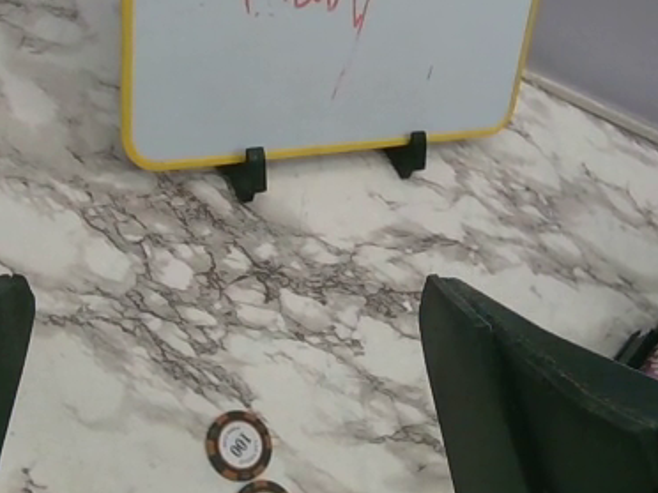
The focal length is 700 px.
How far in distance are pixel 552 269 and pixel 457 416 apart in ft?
1.646

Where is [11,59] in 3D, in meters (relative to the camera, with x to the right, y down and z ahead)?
(-0.220, -0.130, 0.454)

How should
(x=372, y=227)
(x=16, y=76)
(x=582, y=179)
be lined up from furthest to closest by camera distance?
(x=582, y=179)
(x=372, y=227)
(x=16, y=76)

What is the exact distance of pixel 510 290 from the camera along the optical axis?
0.568 m

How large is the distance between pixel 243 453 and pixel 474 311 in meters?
0.313

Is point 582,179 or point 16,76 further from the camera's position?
point 582,179

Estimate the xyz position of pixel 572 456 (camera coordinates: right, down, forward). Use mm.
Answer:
(28, 24, 85)

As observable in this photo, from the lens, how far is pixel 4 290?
128mm

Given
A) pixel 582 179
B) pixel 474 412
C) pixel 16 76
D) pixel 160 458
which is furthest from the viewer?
pixel 582 179

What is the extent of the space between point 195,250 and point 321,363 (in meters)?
0.110

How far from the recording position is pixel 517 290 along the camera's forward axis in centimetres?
57.2

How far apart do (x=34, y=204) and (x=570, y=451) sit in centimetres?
39.5

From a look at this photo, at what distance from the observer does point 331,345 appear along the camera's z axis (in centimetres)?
46.7

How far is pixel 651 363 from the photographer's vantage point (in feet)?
1.780

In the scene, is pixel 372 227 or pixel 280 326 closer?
pixel 280 326

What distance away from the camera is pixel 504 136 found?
0.660 meters

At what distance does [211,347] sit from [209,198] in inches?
4.25

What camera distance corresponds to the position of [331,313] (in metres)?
0.479

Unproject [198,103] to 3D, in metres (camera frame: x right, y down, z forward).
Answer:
(-0.084, -0.092, 0.437)

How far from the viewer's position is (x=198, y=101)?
0.437 meters

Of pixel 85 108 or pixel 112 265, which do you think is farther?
pixel 85 108

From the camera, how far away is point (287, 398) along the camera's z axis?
0.435 metres

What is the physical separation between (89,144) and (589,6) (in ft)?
1.622
